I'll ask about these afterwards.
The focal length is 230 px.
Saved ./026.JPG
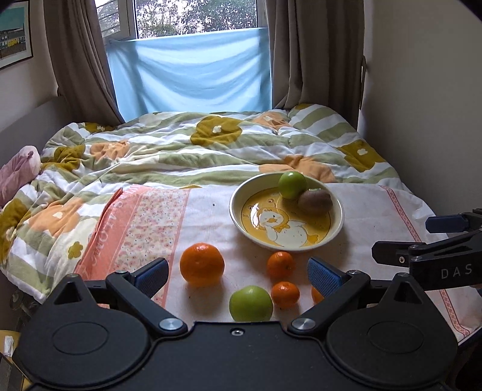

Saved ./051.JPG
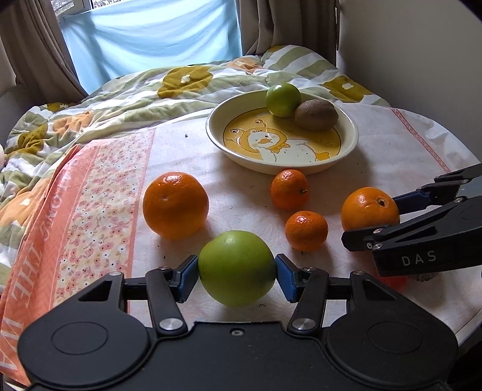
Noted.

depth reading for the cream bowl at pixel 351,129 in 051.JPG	10.1in
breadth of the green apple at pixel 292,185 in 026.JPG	2.2in
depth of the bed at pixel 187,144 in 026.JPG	40.2in
